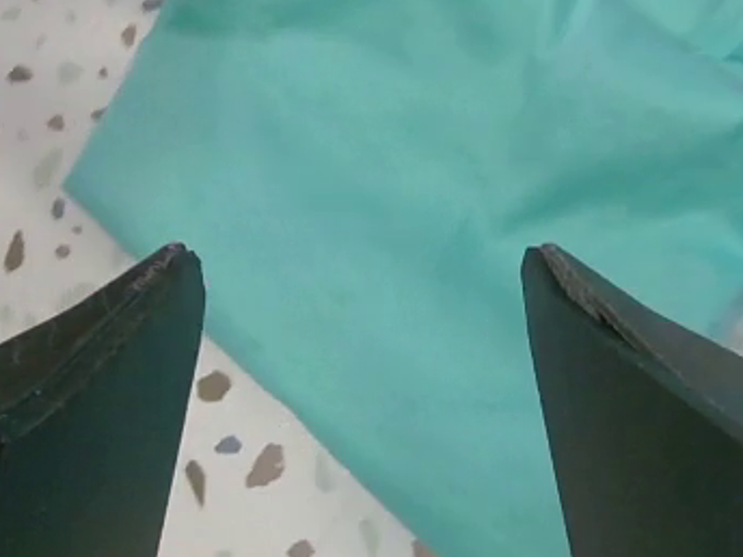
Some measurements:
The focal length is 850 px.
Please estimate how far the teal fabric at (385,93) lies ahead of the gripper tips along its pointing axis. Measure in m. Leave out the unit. 0.143
